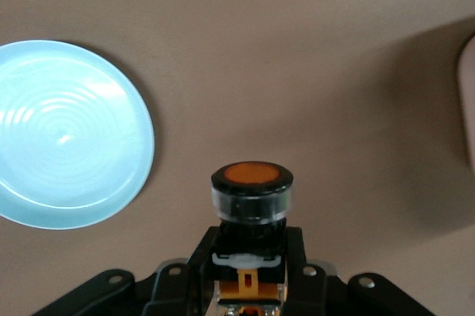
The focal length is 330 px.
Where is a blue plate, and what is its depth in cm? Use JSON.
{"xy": [78, 135], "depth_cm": 32.7}
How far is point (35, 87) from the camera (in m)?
0.312
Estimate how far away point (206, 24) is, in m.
0.329
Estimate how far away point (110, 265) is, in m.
0.365
